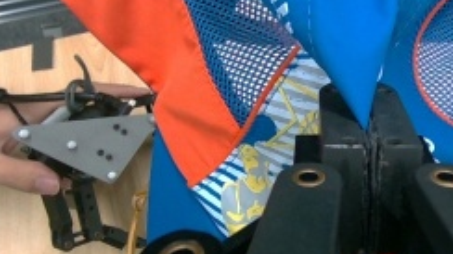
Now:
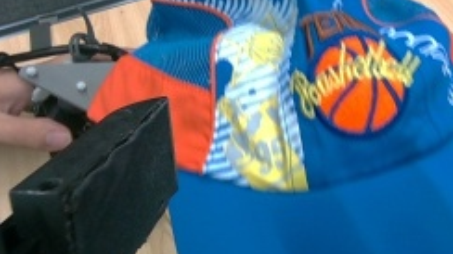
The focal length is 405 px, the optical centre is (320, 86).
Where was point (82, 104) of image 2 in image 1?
[71, 163]
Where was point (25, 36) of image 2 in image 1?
[27, 49]
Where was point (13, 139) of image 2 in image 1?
[4, 181]
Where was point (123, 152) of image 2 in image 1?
on the gripper
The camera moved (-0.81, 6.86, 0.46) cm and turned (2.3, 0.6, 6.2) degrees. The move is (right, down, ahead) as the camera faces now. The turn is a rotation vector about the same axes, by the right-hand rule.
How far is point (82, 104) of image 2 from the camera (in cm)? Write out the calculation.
In image 1: (71, 163)
Lens distortion: small
Without the rotation = (71, 163) rotated by (-2.3, -0.6, -6.2) degrees = (73, 208)
Disparity in y = 208 - 104 = 104 px
Pixels from centre = 208 - 86 = 122 px
Depth = (focal length * move down - pixels from centre * move ahead) / disparity = (405 * 6.86 - 122 * 0.46) / 104 = (2778.3 - 56.12) / 104 = 2722.18 / 104 = 26.2 cm
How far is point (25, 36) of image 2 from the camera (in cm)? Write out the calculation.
In image 1: (27, 49)
Lens distortion: small
Without the rotation = (27, 49) rotated by (-2.3, -0.6, -6.2) degrees = (19, 97)
Disparity in y = 97 - 36 = 61 px
Pixels from centre = 97 - 86 = 11 px
Depth = (focal length * move down - pixels from centre * move ahead) / disparity = (405 * 6.86 - 11 * 0.46) / 61 = (2778.3 - 5.06) / 61 = 2773.24 / 61 = 45.5 cm
